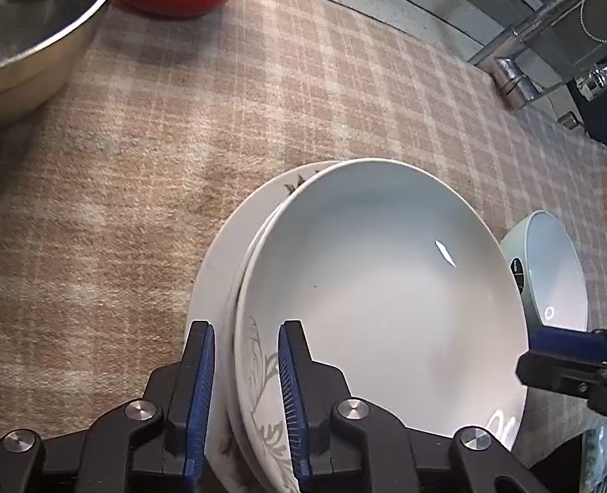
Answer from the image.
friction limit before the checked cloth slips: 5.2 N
Range to the top deep plate at pixel (x=386, y=292), in m?
0.205 meters.

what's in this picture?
A gripper with blue-lined fingers is at the edge of a stack of pale dishes on a checked cloth, with a white cup, a metal bowl and part of something red nearby.

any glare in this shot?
Yes, there are a few bright reflections on the glossy top dish.

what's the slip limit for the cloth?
The checked cloth's slip limit is 5.2 N.

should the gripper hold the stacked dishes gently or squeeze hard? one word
Gently

